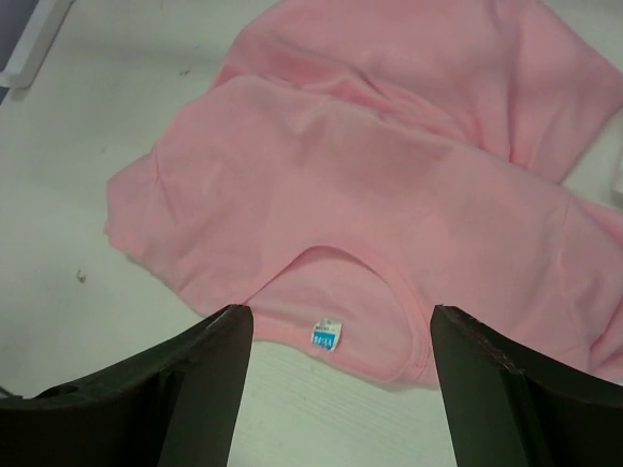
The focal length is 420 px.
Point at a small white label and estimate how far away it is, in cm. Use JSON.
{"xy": [328, 330], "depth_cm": 37.3}
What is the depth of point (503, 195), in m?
0.340
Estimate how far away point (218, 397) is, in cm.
11.4
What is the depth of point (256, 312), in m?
0.395
